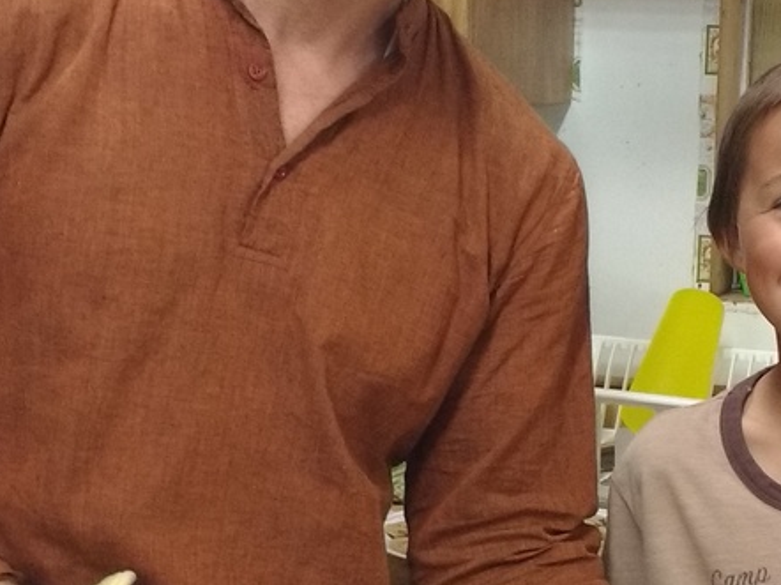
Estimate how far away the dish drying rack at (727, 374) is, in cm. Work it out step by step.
Opposite edges: (592, 355), (773, 355)
Real size: about 22.4 cm
Size in the image = 773 - 592 = 181 px
Focal length: about 1790 px
Distance = focal length * real size / size in the image = 1790 * 22.4 / 181 = 221.5 cm
